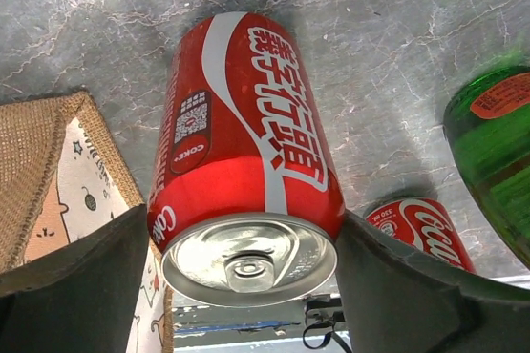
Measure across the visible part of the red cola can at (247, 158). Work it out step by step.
Physical span ≈ 5.6 cm
Edge pixels: (151, 187), (323, 136)
Span in pixels = √((323 − 151)² + (187 − 136)²) = 179 px
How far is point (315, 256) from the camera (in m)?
0.11
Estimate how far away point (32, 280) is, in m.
0.08
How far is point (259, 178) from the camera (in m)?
0.10
